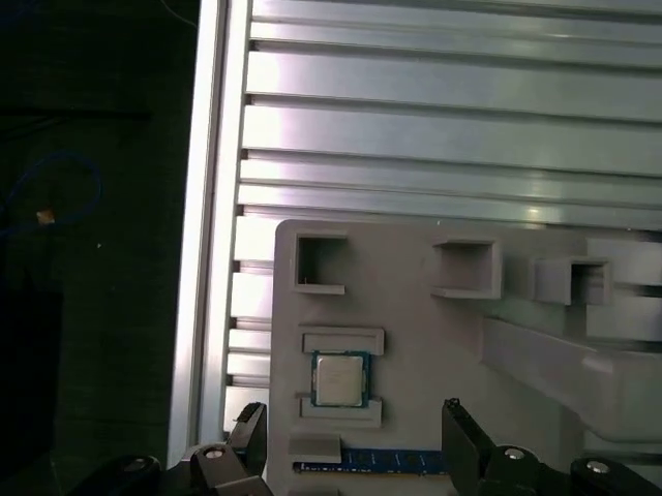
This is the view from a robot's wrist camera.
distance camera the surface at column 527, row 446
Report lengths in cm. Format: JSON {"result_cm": 27.9}
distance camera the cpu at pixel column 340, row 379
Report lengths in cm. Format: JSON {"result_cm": 26.5}
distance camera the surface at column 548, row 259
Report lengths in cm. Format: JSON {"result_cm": 26.3}
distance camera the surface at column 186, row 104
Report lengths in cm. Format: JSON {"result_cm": 114.3}
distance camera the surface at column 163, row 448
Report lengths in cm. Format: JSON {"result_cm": 110.9}
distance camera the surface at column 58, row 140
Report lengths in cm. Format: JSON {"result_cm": 113.4}
